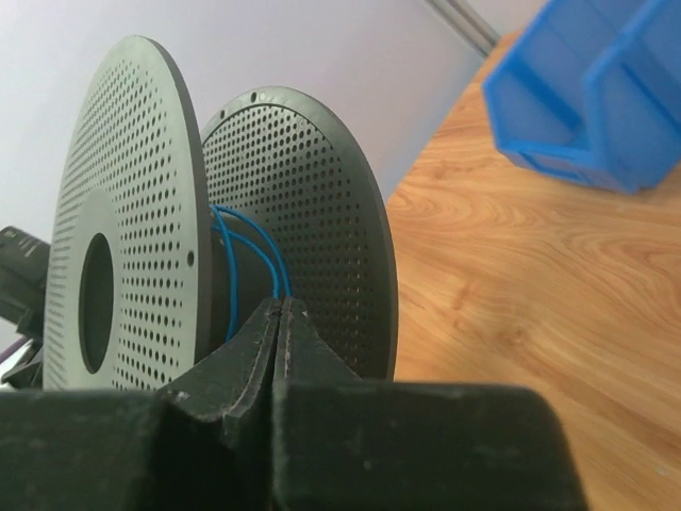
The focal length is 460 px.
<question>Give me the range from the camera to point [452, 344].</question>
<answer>Around 45.9 centimetres.</answer>
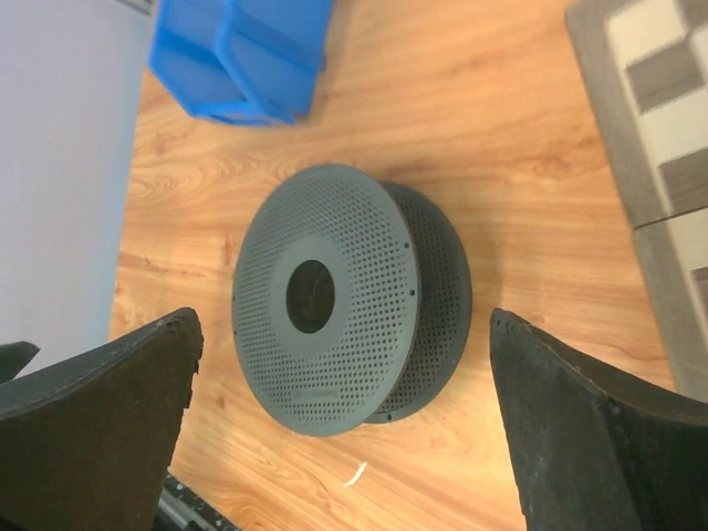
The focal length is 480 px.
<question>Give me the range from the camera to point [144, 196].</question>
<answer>Around 72.8 centimetres.</answer>
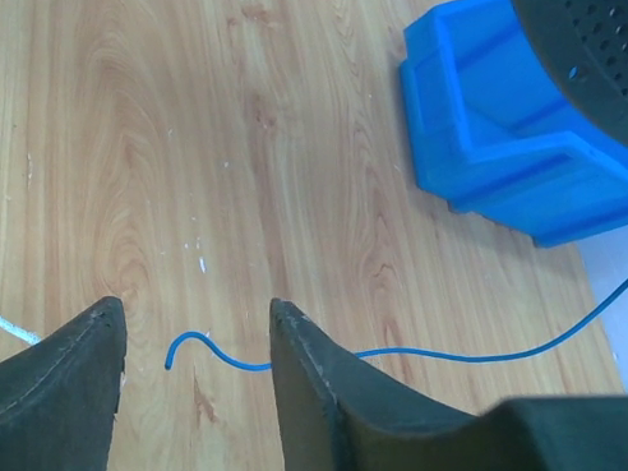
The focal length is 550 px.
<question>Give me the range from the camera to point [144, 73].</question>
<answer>Around 31.1 centimetres.</answer>
